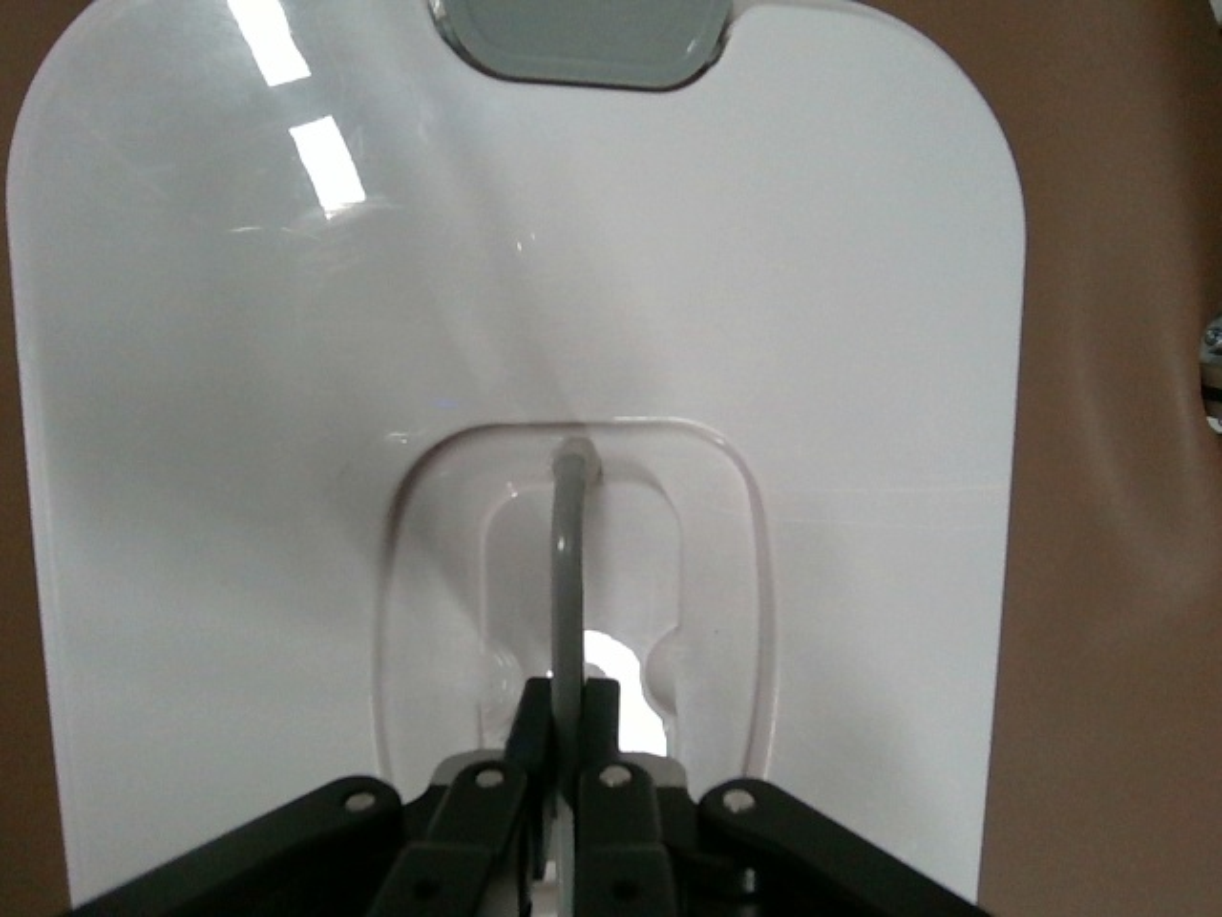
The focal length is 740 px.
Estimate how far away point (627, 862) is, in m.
0.090
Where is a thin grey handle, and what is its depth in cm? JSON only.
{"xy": [564, 572], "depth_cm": 15.7}
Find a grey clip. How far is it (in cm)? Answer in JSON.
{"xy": [579, 41], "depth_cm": 15.5}
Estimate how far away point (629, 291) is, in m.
0.169
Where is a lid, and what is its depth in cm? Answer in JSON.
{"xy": [249, 383], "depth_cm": 16.5}
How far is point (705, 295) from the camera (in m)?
0.172
